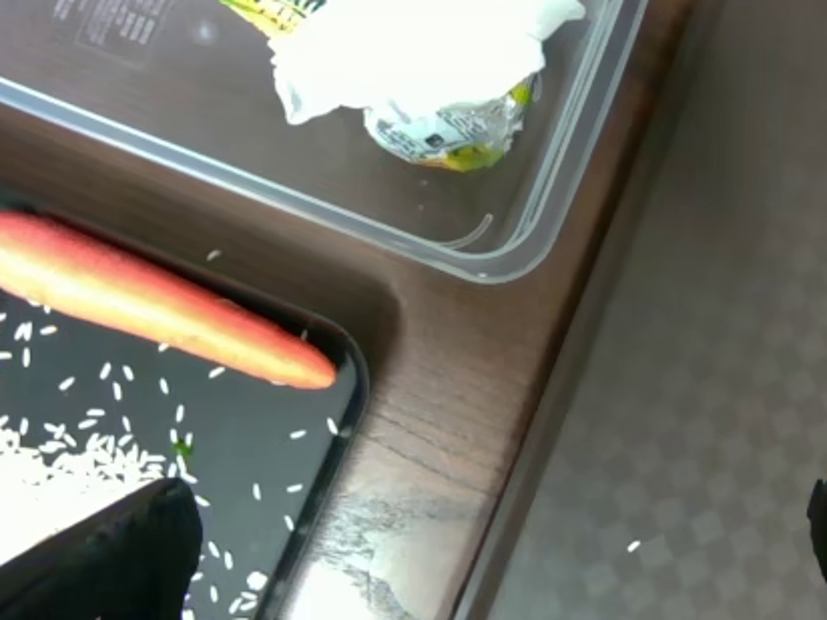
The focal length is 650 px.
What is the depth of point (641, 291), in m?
0.278
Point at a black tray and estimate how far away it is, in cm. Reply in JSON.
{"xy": [247, 412], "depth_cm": 25.7}
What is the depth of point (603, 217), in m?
0.282
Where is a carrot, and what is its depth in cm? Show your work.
Position in the image: (51, 265)
Endpoints: (138, 335), (163, 269)
Span in the image = √((163 - 138)² + (335 - 269)²) = 71 px
Physical span ≈ 2.6 cm
Distance = focal length · physical span / span in the image = 650 · 2.6 / 71 = 23.8 cm
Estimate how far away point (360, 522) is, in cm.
26.1
